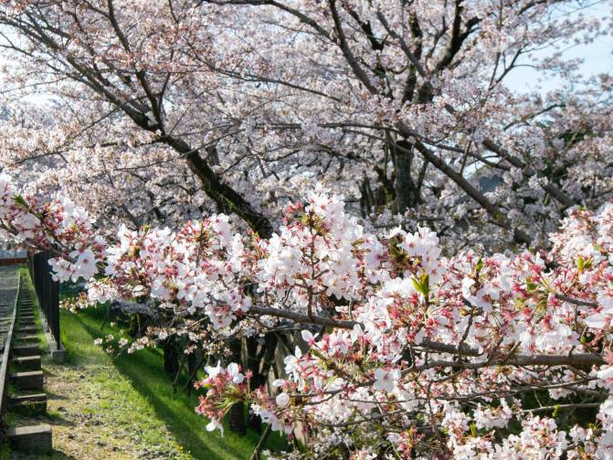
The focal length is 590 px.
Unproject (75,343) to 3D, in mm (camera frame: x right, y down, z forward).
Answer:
(-5060, 2480, 12556)

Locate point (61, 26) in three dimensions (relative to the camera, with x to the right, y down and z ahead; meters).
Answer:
(-3.80, -3.16, 8.89)

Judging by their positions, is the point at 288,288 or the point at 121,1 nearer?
the point at 288,288

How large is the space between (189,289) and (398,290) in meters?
1.02

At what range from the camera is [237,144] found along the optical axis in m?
11.2

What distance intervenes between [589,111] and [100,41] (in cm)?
731

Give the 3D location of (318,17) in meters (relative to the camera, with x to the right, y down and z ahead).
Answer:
(0.17, -3.21, 8.97)

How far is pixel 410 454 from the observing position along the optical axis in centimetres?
467

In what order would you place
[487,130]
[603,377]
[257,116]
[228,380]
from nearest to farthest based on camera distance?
1. [603,377]
2. [228,380]
3. [487,130]
4. [257,116]

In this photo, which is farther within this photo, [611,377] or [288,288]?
[288,288]

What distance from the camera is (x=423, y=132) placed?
7089 mm

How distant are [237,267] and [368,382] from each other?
92cm

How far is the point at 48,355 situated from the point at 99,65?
555 cm

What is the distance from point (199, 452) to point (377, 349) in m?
6.59

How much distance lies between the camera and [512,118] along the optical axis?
7877 millimetres

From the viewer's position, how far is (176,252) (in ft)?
9.85

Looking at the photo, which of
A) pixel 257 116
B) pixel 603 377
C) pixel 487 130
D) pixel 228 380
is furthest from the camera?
pixel 257 116

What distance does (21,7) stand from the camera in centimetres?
744

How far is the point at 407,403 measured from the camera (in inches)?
137

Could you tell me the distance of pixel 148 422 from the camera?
8188 mm

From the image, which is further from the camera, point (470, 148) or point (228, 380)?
point (470, 148)

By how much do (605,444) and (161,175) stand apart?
10.2 metres

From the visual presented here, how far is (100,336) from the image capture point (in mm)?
15884
